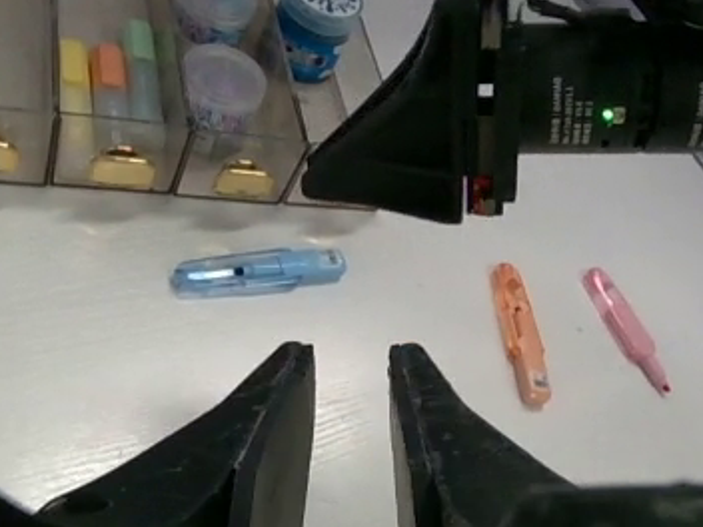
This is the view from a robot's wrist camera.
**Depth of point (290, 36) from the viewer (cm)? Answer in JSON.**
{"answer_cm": 61.8}

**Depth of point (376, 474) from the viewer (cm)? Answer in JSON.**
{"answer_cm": 47.1}

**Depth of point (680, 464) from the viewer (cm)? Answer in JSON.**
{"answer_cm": 57.1}

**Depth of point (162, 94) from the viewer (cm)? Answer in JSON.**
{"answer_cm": 55.2}

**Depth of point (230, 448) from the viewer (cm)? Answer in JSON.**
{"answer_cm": 9.2}

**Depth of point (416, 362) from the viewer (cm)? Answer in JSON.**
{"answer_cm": 12.7}

